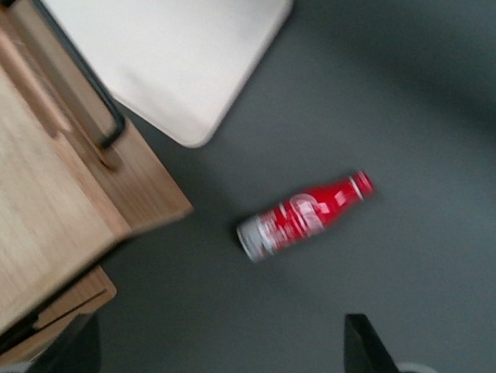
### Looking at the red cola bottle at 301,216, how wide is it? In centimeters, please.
The red cola bottle at 301,216: about 5.9 centimeters.

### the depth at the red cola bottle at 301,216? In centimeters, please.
Close to 55.5 centimeters.

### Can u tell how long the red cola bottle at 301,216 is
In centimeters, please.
It's 19.2 centimeters long.

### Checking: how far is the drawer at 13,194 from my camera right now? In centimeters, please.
Somewhere near 39.2 centimeters.

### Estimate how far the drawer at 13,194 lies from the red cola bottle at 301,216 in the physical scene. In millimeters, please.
Estimated: 338 millimeters.

